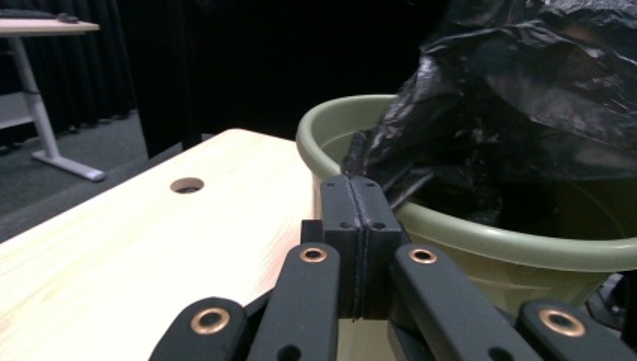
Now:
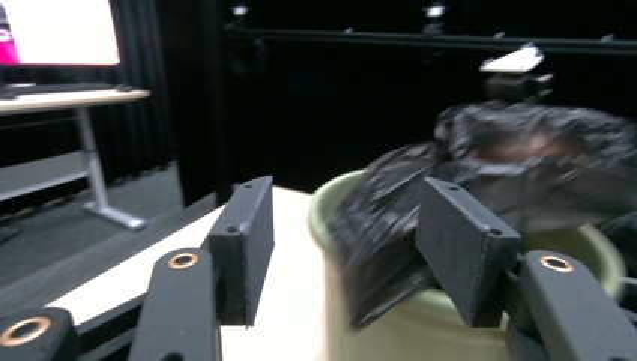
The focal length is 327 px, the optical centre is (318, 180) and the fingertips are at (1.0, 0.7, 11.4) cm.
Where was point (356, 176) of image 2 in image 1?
[354, 98]
